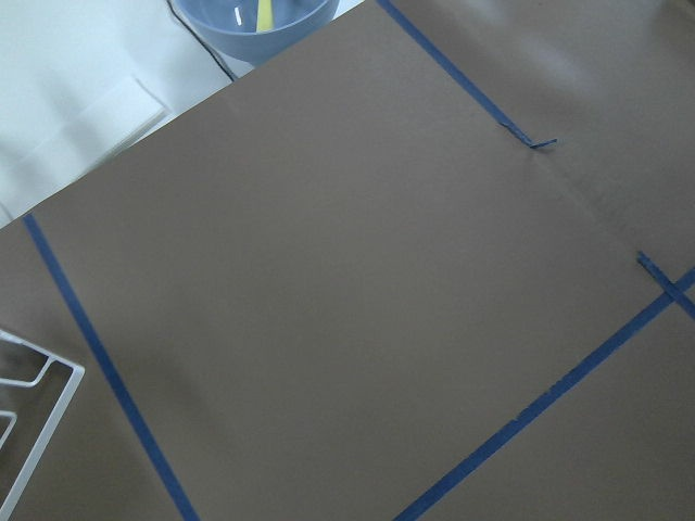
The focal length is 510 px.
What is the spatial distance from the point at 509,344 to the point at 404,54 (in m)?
0.29

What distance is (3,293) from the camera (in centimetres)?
43.0

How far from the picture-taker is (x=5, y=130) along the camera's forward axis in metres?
0.58

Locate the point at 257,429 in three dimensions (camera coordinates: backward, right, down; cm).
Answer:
(-38.4, -6.8, 12.6)

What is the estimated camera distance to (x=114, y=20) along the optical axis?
0.61 meters

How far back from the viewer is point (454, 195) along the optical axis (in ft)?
1.43

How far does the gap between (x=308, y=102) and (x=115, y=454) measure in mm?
340

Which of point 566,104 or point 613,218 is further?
point 566,104

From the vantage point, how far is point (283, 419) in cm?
38.5

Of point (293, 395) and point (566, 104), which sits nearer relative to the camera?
point (293, 395)

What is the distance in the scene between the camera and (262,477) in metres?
0.37

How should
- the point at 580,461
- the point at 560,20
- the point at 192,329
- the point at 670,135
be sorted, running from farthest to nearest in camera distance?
the point at 560,20 → the point at 670,135 → the point at 192,329 → the point at 580,461

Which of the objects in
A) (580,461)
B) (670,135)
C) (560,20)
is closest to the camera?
(580,461)

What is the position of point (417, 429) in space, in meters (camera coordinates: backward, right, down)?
(-0.377, 0.052, 0.124)

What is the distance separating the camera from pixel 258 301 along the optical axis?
0.41 m

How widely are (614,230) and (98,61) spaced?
1.929 ft

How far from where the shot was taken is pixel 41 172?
1.833 ft

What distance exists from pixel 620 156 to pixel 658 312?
139 millimetres

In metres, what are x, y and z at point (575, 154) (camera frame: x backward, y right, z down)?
(-0.443, 0.199, -0.095)

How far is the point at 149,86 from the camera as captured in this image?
585mm

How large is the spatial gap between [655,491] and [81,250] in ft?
1.60

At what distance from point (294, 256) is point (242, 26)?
309 millimetres

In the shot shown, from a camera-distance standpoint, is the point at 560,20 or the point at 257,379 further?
the point at 560,20
